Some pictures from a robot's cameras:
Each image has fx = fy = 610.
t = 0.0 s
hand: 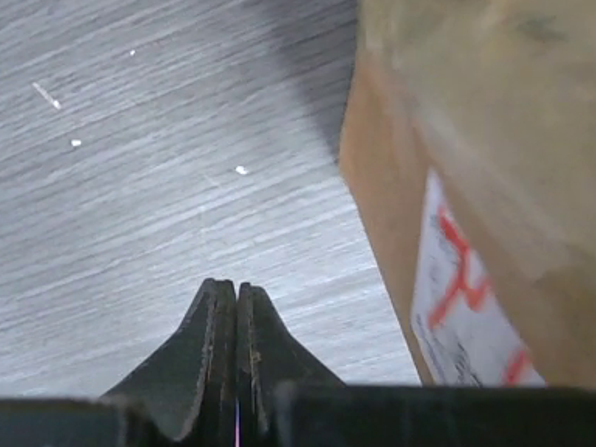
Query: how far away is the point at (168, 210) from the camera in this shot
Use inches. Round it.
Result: About 8 in.
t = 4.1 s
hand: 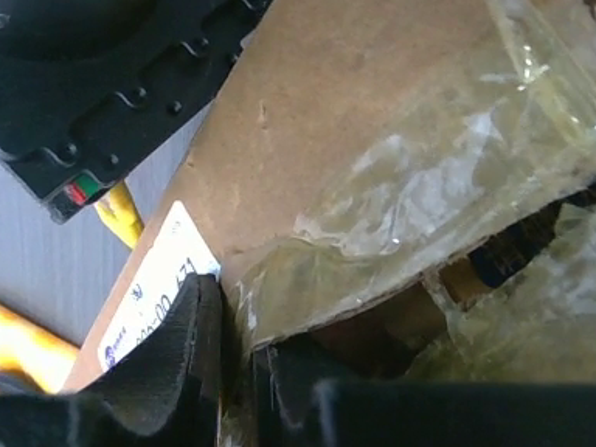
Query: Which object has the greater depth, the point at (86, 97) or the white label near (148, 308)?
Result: The white label near (148, 308) is the more distant one.
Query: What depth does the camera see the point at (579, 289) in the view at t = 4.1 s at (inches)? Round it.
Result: The camera is 3 in from the point at (579, 289) in the view at t = 4.1 s.
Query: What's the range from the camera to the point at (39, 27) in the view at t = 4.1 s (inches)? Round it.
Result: I'd say 4 in.
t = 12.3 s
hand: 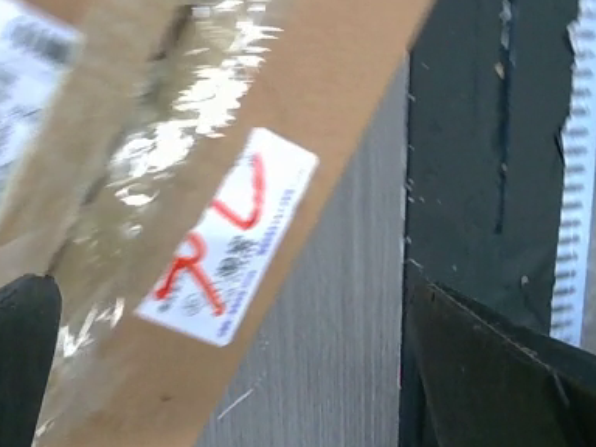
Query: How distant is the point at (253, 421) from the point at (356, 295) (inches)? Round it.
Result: It comes to 4 in.
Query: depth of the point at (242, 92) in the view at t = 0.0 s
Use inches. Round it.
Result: Its depth is about 8 in.
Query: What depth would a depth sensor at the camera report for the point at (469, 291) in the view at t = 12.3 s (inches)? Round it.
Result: That's 14 in.
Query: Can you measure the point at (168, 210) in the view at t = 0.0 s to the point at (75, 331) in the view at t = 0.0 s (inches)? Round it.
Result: Estimated: 3 in.
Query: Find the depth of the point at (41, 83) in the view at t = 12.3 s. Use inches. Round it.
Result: I'd say 7 in.
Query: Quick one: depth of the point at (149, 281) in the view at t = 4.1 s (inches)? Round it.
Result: About 7 in.
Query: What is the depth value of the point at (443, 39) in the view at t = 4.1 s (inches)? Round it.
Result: Roughly 4 in from the viewpoint.
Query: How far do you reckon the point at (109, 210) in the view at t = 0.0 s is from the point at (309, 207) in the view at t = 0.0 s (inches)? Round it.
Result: Just about 3 in.
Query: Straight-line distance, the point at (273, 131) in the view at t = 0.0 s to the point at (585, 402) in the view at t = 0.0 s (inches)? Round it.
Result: It's about 7 in.
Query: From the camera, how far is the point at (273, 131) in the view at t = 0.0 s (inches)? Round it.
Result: The depth is 8 in.
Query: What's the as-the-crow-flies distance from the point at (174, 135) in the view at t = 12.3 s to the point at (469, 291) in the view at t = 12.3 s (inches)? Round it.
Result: Approximately 9 in.
